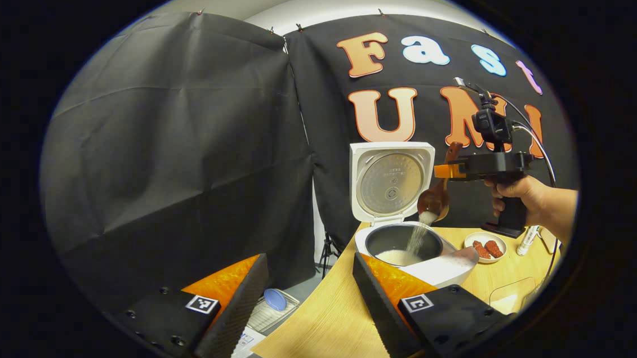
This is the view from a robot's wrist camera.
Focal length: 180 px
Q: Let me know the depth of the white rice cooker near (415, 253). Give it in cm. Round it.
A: 45
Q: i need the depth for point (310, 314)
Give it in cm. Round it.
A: 32
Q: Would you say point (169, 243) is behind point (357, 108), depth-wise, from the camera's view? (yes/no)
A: No
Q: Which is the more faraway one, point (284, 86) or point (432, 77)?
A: point (284, 86)
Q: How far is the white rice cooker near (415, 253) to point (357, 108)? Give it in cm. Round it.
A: 78
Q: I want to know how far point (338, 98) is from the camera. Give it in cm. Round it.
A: 90
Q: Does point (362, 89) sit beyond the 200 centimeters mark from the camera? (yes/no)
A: No
